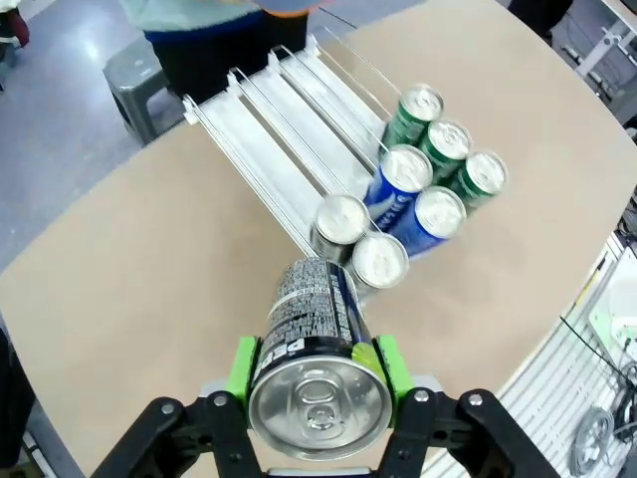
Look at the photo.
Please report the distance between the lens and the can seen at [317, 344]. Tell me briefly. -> Roughly 0.113m.
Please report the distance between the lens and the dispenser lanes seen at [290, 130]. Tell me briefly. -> Roughly 0.498m.
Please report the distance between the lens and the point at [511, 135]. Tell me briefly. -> Roughly 0.533m.
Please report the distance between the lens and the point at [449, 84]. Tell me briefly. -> Roughly 0.551m.
